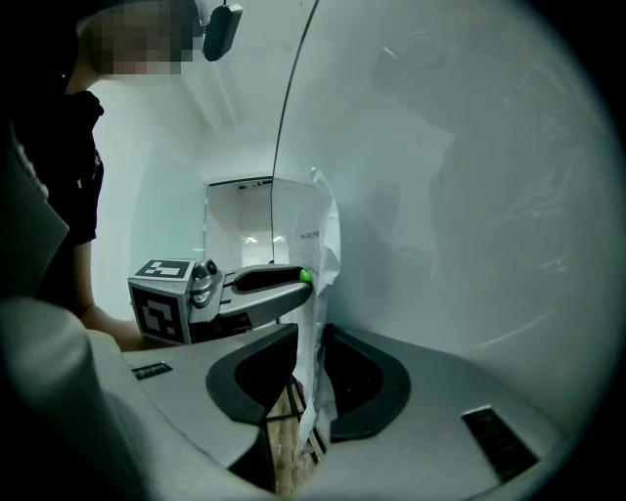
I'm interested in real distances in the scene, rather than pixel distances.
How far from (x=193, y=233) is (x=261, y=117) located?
1.932 meters

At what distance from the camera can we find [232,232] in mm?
2146

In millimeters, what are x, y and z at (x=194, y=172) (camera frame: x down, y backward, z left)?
(-874, -1303, 1357)

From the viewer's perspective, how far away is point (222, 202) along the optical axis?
6.170ft

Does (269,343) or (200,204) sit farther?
(200,204)

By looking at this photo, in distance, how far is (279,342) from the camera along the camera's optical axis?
0.077 m

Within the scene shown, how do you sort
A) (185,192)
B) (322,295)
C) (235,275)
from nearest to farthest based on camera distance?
(322,295) < (235,275) < (185,192)

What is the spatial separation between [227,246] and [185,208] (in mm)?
878

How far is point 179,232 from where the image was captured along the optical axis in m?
1.144

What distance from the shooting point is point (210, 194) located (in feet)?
5.304

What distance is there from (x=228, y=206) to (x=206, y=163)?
69.9 cm

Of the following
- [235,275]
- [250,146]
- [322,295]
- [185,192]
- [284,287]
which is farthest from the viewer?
[250,146]

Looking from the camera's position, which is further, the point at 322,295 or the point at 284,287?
the point at 284,287

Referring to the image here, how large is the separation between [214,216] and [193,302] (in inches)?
80.54

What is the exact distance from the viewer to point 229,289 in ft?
0.492

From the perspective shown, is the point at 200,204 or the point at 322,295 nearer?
the point at 322,295

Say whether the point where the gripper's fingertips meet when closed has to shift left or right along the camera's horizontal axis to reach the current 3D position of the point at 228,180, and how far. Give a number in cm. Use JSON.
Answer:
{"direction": "left", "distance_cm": 106.4}

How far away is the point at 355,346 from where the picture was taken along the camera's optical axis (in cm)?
7.0

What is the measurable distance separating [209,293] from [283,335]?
9.9 cm

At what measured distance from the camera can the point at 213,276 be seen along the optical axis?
15.2 centimetres

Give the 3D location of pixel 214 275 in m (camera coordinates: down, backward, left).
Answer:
(0.031, -0.156, 0.117)

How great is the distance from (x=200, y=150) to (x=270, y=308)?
2631mm

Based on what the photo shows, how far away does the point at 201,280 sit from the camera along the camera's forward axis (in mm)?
138

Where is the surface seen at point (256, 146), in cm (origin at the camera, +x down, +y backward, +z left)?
(-140.4, -170.3, 77.0)

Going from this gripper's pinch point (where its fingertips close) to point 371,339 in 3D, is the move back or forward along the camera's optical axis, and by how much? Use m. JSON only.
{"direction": "back", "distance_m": 0.032}

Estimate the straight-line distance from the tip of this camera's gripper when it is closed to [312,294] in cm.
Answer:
5.9

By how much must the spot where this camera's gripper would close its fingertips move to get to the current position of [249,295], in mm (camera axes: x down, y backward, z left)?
(-6, -35, 58)
